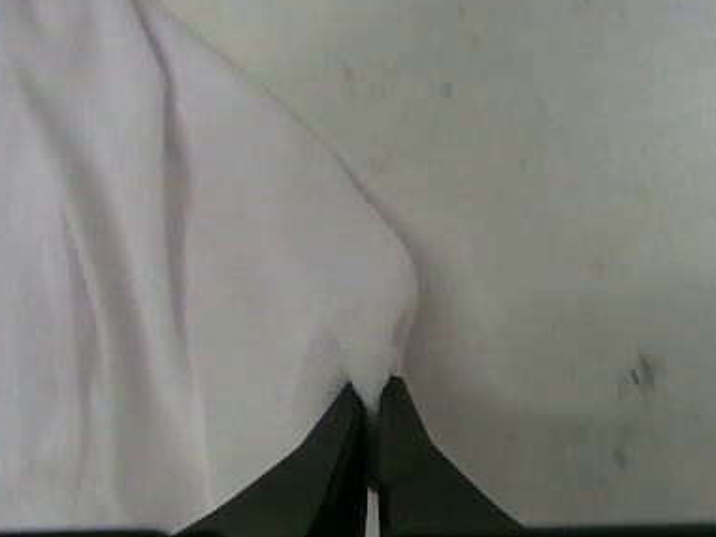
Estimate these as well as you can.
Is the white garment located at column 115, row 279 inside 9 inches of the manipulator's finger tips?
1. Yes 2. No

1. Yes

